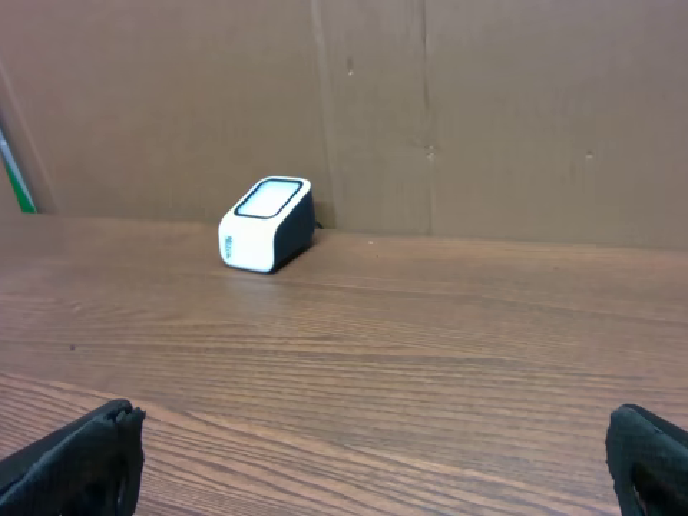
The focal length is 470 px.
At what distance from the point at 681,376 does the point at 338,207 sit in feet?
1.55

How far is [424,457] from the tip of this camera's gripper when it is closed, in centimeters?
24.0

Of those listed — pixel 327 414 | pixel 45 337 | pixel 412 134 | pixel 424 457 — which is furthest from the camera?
pixel 412 134

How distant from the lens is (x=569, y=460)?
0.948ft

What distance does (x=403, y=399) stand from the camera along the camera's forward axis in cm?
36.0

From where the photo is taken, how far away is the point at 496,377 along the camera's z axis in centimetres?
36.8

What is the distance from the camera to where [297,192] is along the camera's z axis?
610 mm

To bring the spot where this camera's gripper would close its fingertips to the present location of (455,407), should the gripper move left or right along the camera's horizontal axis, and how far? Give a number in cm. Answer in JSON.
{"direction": "right", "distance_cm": 7.6}

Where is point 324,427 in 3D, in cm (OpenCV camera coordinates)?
(-1.3, 12.5, 34.5)

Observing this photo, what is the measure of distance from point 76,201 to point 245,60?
536 mm

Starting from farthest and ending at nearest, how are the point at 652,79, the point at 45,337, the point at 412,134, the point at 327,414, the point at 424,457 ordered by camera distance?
the point at 412,134
the point at 45,337
the point at 652,79
the point at 327,414
the point at 424,457

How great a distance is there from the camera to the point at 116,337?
0.50 m

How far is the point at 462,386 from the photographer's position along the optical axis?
0.36 m

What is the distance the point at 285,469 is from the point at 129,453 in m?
0.25

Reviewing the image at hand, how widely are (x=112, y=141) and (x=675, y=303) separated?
34.81 inches

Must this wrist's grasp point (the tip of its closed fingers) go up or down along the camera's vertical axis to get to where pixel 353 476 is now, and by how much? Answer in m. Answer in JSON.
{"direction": "down", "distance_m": 0.108}

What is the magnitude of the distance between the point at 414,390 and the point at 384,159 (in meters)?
0.35

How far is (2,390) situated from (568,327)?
514 millimetres

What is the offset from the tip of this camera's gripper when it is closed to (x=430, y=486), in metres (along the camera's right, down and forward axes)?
(0.046, 0.109, 0.193)

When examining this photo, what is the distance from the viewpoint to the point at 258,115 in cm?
68.7

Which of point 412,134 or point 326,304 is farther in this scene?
point 412,134

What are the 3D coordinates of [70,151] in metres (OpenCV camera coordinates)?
(-0.514, -0.202, 0.924)

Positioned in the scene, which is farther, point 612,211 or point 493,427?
point 612,211

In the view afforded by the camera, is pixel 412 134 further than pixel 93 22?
No

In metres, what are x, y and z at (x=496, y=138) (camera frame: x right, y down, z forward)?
(0.189, -0.148, 0.559)

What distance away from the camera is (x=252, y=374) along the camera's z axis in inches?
16.26

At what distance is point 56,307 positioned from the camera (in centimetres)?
57.4
